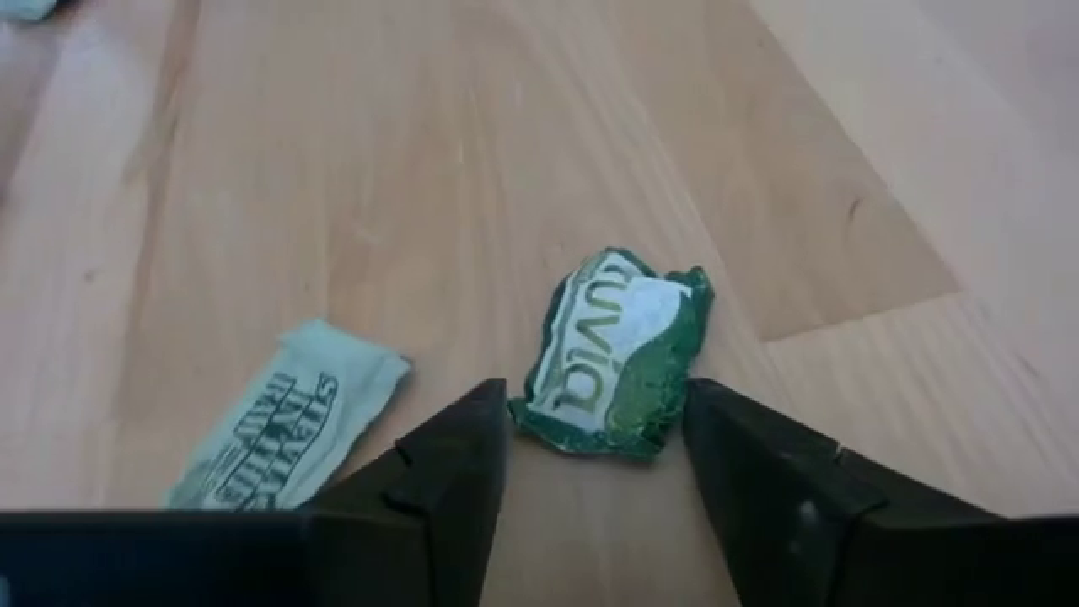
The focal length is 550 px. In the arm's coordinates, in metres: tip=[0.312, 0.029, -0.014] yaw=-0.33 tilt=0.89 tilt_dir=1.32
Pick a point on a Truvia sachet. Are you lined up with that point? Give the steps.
Truvia sachet: at (611, 358)
Going straight down, the gripper lands at: (595, 400)
Error right in the image ~ 0.003 m
Error up in the image ~ 0.009 m
Image right, in the arm's axes = (cos(yaw), sin(yaw)) = (cos(-0.33), sin(-0.33)) = (0.946, -0.324)
Image up, in the arm's axes = (-sin(yaw), cos(yaw)) = (0.324, 0.946)
Move = error right * image right + error up * image up = 0.003 * (0.946, -0.324) + 0.009 * (0.324, 0.946) = (0.006, 0.008) m
Target = tip + move = (0.312, 0.029) + (0.006, 0.008) = (0.318, 0.037) m
Distance to move = sqrt(0.006**2 + 0.008**2) = 0.010 m
Lined up (within 0.02 m)? 0.010 < 0.02, so yes
